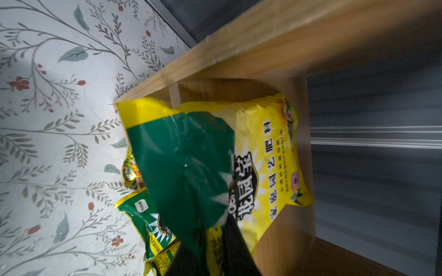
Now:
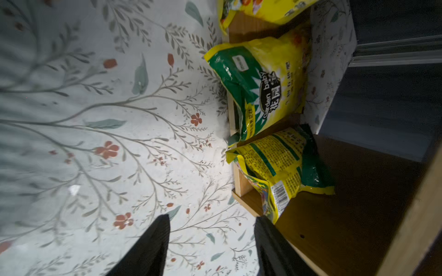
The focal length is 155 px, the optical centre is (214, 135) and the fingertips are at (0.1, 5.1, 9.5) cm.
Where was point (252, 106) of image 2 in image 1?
[152, 234]
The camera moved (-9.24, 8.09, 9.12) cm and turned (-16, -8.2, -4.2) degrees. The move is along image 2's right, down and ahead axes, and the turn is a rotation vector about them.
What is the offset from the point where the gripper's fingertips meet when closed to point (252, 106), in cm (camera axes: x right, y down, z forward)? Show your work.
Match in image 1: (152, 234)
Lens distortion: small
Without the rotation = (152, 234) rotated by (16, 8.2, 4.2) degrees = (178, 175)
Parallax in x = 178 - 252 = -74 px
Pixels from centre = 178 - 214 = -36 px
Depth = (focal length * move right - pixels from centre * move ahead) / parallax = (155 * (-9.24) - (-36) * 9.12) / (-74) = (-1432.2 - (-328.32)) / (-74) = -1103.88 / (-74) = 14.9 cm
Right of the camera: about 3.7 cm
Down from the camera: about -2.6 cm
From the fingertips = (right, down, depth) - fingertips = (3.7, -2.6, 14.9) - (0.1, 5.1, 9.5) = (3.6, -7.7, 5.4) cm
Would the fingertips close on that exact spot? no
